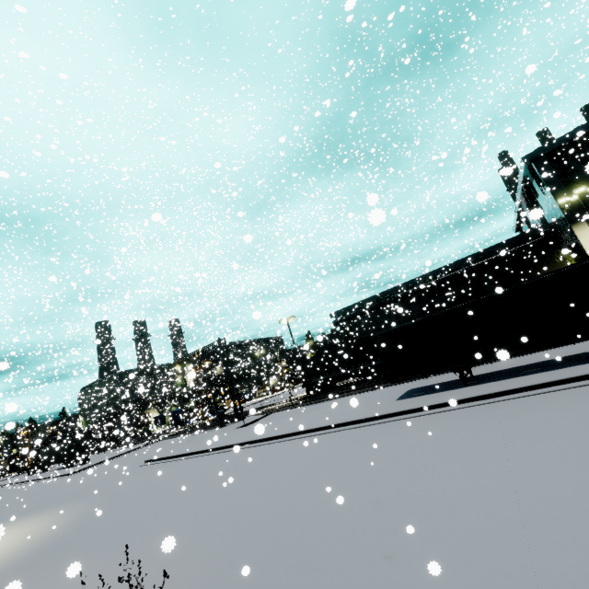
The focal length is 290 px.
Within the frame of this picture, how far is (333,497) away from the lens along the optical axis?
7.42 meters

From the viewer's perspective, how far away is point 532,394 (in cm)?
1044

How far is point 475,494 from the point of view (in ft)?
18.6

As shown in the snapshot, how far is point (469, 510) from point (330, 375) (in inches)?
1035

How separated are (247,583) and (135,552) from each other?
4.67 m

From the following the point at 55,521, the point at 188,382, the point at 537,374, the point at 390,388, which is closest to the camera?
the point at 537,374

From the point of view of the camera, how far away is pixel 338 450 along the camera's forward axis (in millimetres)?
11164

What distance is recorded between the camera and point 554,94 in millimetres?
9172

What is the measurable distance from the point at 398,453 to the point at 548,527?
16.2ft

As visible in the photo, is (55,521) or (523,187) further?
(523,187)

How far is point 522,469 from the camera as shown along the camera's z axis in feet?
19.8

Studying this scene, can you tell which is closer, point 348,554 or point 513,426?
point 348,554

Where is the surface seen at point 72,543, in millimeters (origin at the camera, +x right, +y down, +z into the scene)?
(-7641, 8559, 10125)

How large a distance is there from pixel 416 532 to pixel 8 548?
54.2 ft

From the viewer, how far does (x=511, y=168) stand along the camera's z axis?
525cm

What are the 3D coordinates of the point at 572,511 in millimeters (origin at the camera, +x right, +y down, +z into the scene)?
(4247, 3306, 4492)

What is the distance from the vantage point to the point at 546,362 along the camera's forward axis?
1374cm

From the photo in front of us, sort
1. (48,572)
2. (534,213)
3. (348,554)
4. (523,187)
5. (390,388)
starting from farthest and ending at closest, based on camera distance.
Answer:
1. (523,187)
2. (390,388)
3. (48,572)
4. (348,554)
5. (534,213)

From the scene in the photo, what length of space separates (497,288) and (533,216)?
1686 millimetres

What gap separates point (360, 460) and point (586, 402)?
669 centimetres

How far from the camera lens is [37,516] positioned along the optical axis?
16.3m

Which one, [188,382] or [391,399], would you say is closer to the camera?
[391,399]

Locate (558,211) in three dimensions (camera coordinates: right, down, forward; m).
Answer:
(26.38, -8.33, 29.47)
